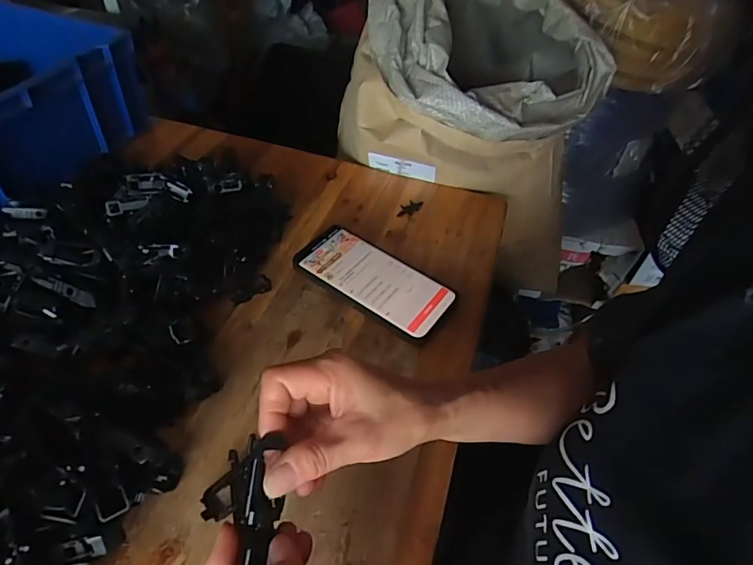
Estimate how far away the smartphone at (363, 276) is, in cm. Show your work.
Edges: (309, 242), (438, 321)
True span parallel to the image plane ≈ 15.6 cm
Span in pixels = √((438 − 309)² + (321 − 242)²) = 151 px
Focal length ≈ 480 px
Distance = focal length × true span / span in pixels = 480 × 15.6 / 151 = 49.6 cm
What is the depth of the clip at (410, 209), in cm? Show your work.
Edges: (396, 216), (423, 201)
True span parallel to the image plane ≈ 3.7 cm
Span in pixels = √((423 − 396)² + (216 − 201)²) = 31 px
Distance = focal length × true span / span in pixels = 480 × 3.7 / 31 = 57.3 cm
